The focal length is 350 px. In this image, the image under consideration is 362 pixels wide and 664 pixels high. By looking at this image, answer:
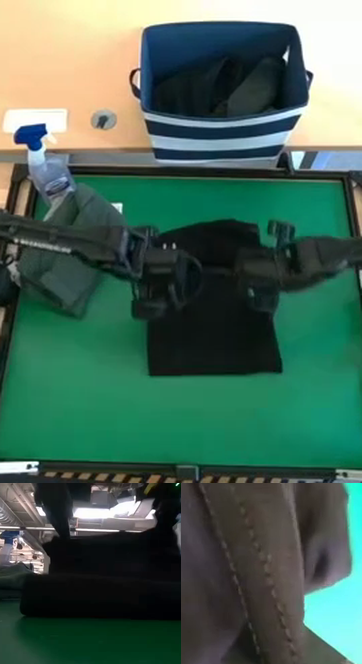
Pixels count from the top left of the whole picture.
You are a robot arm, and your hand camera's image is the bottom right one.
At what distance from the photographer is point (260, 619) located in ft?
0.273

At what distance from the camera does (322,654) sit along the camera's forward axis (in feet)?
0.259

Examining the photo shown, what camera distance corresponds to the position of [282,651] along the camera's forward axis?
8.1 centimetres

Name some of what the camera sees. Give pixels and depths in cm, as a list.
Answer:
- black garment (278, 630): 8.2 cm

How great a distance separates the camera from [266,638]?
0.082 metres
